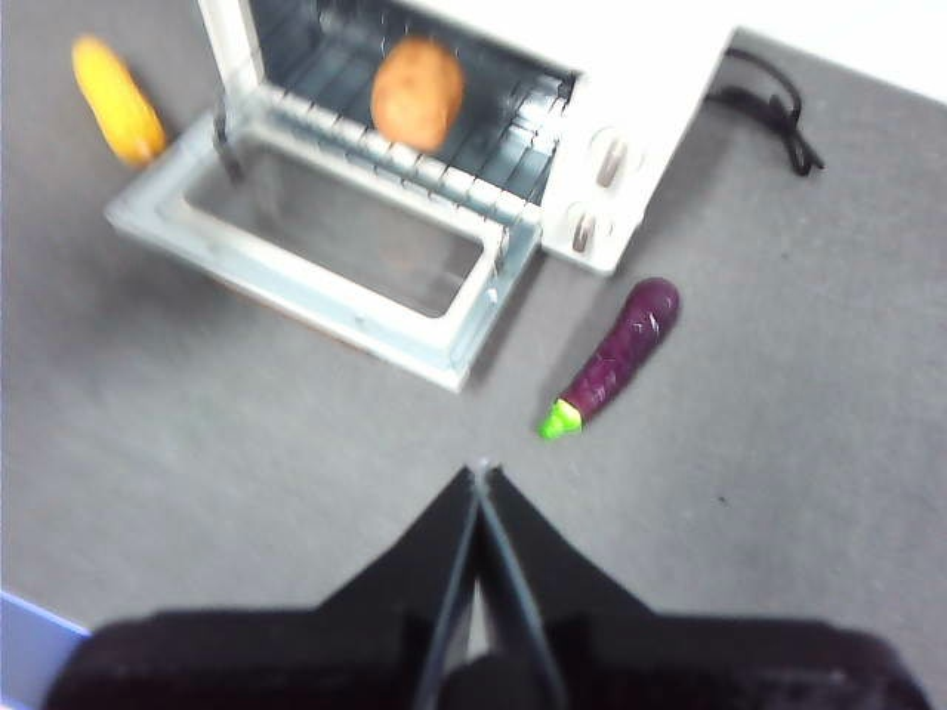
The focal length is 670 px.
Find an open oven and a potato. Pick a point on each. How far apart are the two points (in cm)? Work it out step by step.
Open oven: at (635, 104), depth ≈ 40.5 cm
Potato: at (418, 92), depth ≈ 46.6 cm
Difference in the image plane ≈ 14.1 cm
Depth difference = 46.6 - 40.5 = 6.1 cm
Total distance = sqrt(difference in the image plane^2 + depth difference^2) = sqrt(14.1^2 + 6.1^2) = 15.4 cm
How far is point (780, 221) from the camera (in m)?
0.64
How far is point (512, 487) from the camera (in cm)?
11.7
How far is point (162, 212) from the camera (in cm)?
51.8
